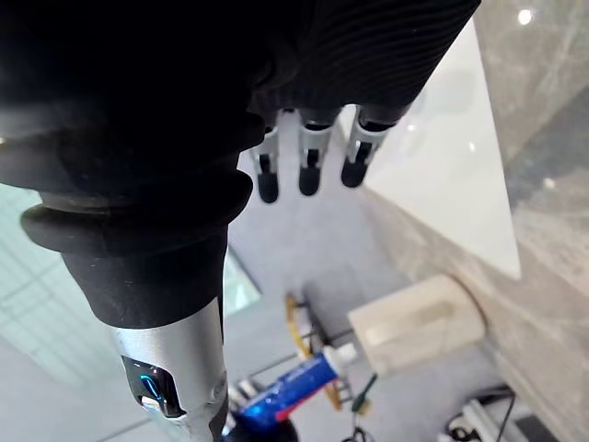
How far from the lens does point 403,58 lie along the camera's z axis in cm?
6.6

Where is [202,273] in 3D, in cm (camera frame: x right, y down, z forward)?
(-2.0, 0.9, 6.7)

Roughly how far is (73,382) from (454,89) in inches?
41.04

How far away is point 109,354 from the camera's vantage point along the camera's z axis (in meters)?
0.74

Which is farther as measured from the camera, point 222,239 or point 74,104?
point 222,239

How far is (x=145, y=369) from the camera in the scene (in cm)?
7.5

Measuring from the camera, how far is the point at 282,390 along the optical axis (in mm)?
331

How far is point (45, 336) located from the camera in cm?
70.8

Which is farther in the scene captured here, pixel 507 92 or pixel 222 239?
pixel 507 92

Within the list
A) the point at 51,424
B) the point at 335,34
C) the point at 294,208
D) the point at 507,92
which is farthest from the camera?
the point at 51,424

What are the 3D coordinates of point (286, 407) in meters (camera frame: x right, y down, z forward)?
(-0.001, 0.203, 0.330)

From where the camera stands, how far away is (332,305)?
71.6 centimetres

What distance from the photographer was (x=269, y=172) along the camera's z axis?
0.17 metres

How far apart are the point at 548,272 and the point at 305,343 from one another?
509mm

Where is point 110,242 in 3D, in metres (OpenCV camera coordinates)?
(-0.032, 0.001, 0.051)

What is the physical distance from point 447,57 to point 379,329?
0.922 ft

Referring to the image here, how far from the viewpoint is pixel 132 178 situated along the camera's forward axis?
4.5 cm

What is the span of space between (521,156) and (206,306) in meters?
0.19

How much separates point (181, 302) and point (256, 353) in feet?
2.48

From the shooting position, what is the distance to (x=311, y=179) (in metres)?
0.18

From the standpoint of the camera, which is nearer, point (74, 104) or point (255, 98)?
point (74, 104)

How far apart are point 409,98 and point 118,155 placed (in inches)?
3.10

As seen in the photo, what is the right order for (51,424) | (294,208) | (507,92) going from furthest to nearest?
(51,424) → (294,208) → (507,92)
